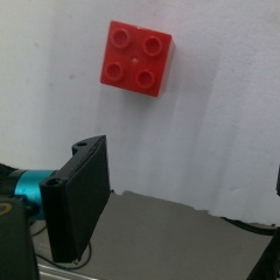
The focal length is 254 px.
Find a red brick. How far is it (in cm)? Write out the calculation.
Location: (137, 57)
Opposite edges: (127, 89), (142, 28)
Size in the image = √((142 - 127)² + (89 - 28)²) = 63 px
Real size ≈ 3.0 cm
Distance = focal length × real size / size in the image = 254 × 3.0 / 63 = 12.1 cm
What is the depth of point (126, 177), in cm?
18.0
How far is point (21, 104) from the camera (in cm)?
17.3
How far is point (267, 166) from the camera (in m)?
0.172
